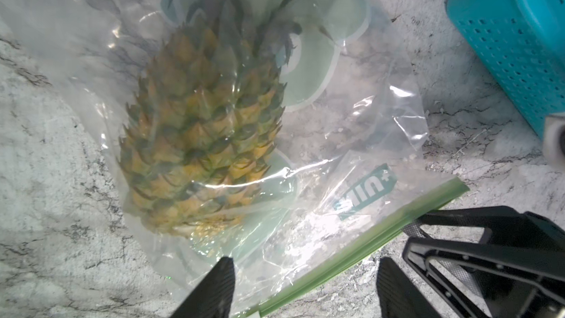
What's the left/right, up/down, in/out move that gets the jaws onto the blue basket at (x=552, y=18)? Reply in plain English.

Measured from the fingertips in the gripper frame, the blue basket at (x=552, y=18) lies 15.1 cm right, 8.6 cm up and 9.2 cm forward.

